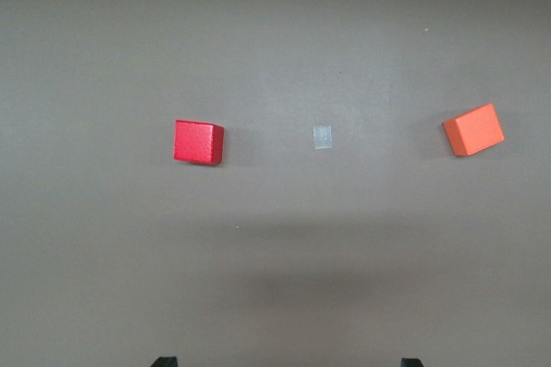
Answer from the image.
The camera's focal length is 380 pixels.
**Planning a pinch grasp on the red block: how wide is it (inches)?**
2.4 inches.

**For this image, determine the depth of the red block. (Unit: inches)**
18.6 inches.

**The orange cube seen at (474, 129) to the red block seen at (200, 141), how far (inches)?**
13.4 inches.

